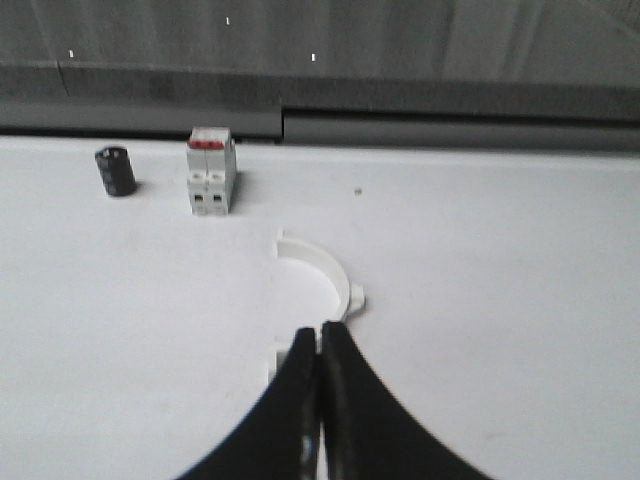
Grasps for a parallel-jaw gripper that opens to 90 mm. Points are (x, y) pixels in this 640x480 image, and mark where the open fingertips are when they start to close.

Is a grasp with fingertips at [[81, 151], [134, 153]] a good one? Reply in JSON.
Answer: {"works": false, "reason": "misses"}

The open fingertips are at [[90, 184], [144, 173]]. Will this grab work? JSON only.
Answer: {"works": true}

